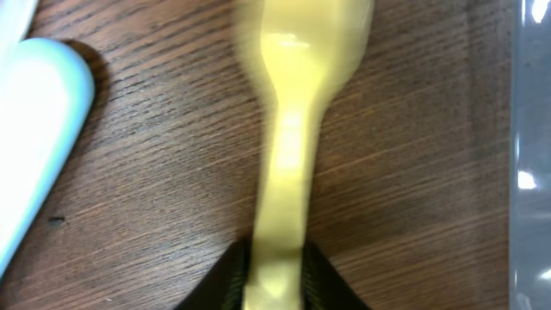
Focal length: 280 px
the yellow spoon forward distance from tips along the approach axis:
0.4 inches
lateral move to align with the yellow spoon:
0.3 inches to the right
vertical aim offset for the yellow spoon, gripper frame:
2.7 inches up
